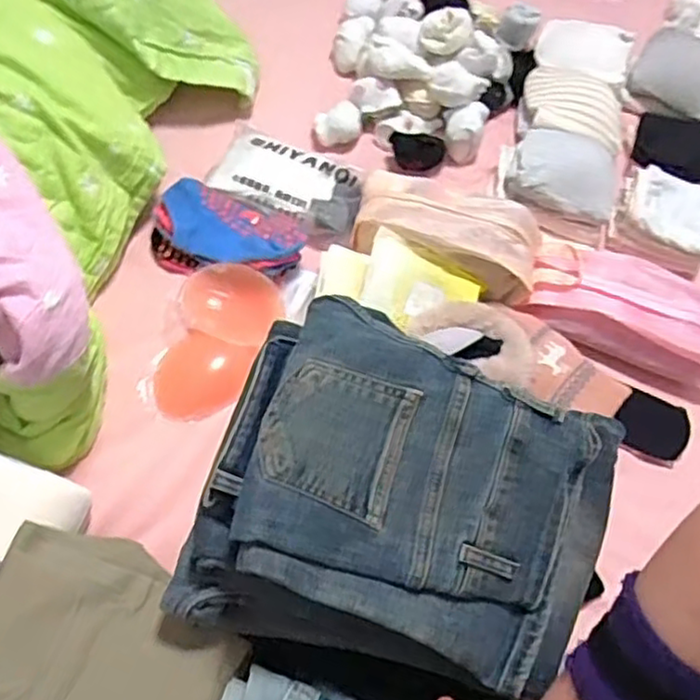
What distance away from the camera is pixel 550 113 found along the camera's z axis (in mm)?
903

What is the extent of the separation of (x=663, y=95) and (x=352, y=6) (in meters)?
0.469

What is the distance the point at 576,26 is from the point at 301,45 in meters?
0.625

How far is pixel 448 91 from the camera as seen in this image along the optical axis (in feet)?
3.033

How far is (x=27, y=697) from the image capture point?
1.805 ft

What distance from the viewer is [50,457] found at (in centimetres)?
70.4

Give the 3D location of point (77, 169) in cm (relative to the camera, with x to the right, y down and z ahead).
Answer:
(-29.9, -19.8, 76.1)

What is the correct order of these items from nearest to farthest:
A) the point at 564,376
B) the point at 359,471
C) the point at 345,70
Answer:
the point at 359,471 → the point at 564,376 → the point at 345,70

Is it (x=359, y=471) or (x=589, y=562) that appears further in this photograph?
(x=589, y=562)

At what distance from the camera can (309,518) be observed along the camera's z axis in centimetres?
51.5

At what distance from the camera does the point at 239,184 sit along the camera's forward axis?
2.830 ft

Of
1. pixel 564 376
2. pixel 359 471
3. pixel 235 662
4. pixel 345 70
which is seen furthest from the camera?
pixel 345 70

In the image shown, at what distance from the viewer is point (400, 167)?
0.920 meters

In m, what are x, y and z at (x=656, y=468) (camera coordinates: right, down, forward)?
(0.342, 0.132, 0.784)

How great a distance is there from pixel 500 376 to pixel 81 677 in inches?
18.29

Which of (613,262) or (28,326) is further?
(613,262)

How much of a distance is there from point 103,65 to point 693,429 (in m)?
0.817

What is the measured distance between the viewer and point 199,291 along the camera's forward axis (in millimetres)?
813

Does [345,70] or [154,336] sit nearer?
[154,336]

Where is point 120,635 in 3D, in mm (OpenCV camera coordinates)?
(-195, 242, 593)

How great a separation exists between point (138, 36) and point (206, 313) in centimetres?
35.9

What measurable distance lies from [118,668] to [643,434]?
587 mm

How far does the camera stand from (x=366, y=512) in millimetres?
531
